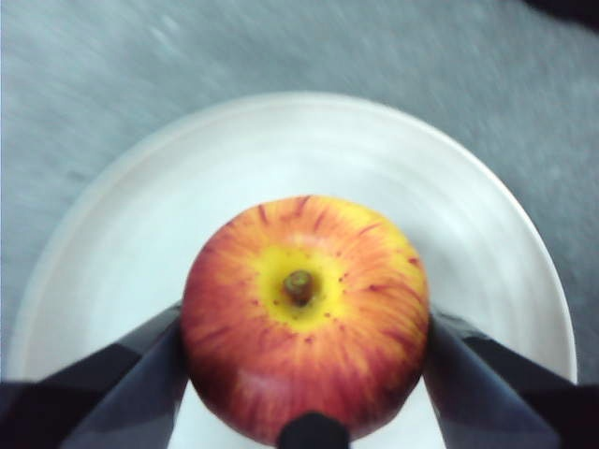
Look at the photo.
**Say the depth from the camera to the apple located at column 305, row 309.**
10.0 centimetres

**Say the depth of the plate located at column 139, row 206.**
20.8 centimetres

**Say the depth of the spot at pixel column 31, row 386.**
6.3 centimetres

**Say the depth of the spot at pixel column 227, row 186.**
20.6 centimetres

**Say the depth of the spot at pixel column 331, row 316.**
9.8 centimetres

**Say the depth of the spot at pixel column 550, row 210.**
18.0 centimetres

